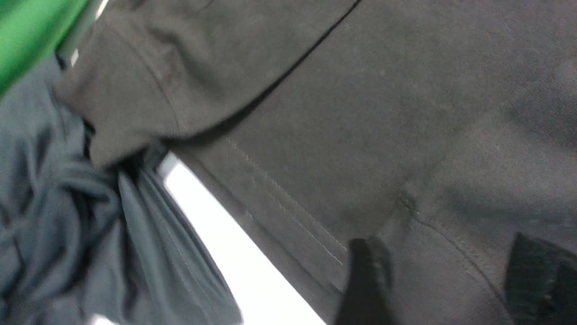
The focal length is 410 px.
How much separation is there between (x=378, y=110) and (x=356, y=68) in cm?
2.4

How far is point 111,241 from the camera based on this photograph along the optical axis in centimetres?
23.9

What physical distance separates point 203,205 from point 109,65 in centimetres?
11.4

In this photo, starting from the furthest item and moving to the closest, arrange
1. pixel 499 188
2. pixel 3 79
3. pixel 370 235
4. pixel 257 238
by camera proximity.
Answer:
pixel 3 79, pixel 257 238, pixel 370 235, pixel 499 188

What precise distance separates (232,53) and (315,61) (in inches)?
1.97

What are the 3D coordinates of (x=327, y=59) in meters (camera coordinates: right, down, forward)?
(0.019, -0.054, 0.204)

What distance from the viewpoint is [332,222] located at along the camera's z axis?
19.8cm

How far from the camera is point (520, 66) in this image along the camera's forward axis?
0.552 feet

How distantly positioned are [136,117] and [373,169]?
147 millimetres

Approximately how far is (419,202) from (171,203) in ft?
0.445

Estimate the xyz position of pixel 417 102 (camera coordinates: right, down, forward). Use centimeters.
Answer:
(5.8, -3.0, 18.5)

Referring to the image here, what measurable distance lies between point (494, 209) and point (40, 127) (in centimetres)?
23.3

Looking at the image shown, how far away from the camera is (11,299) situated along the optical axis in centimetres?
23.0

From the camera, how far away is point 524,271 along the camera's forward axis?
0.111 meters

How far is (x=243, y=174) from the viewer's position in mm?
220

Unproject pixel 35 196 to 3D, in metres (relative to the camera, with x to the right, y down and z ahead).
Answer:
(-0.134, 0.015, 0.216)

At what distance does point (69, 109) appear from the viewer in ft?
0.789

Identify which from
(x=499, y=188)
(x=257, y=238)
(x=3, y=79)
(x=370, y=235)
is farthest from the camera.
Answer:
(x=3, y=79)

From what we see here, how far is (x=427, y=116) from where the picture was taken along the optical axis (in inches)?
7.19

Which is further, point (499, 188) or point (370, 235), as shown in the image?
point (370, 235)

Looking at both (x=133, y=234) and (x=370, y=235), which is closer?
(x=370, y=235)

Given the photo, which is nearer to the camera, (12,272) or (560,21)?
(560,21)

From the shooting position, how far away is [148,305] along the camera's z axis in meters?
0.229
